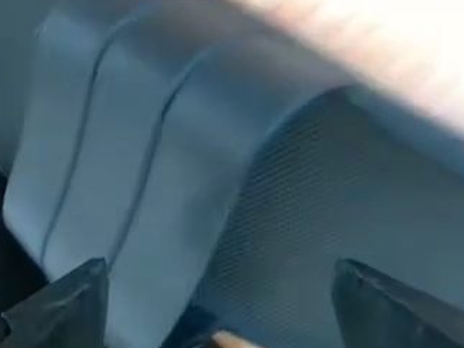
Query: How far ahead of the fingertips, along the approach axis, is the strap at column 105, row 149? A rough figure will do.
Result: 24mm
Query: How far left/right must the TCP travel to sit in line with the strap at column 105, row 149? A rough figure will do.
Result: left: 26mm
Query: For the gripper to line up with the strap at column 105, row 149, what vertical move in the gripper's own frame is needed? A rough figure will do.
Result: up: 25mm
